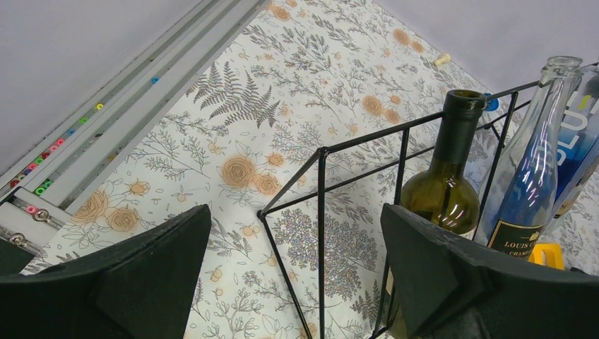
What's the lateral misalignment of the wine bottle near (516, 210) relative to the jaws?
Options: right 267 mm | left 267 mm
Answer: right 267 mm
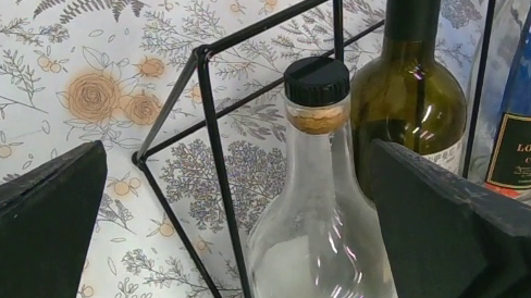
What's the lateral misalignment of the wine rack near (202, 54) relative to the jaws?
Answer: Left 15 mm
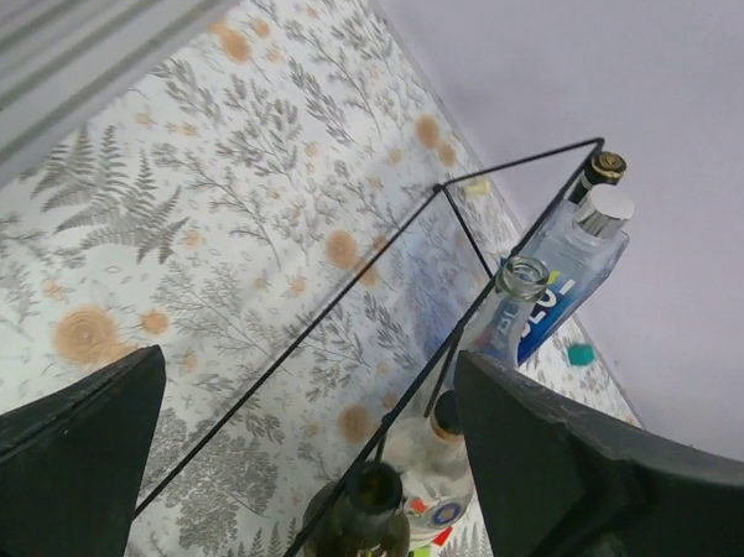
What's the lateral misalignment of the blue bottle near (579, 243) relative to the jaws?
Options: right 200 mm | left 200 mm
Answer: right 200 mm
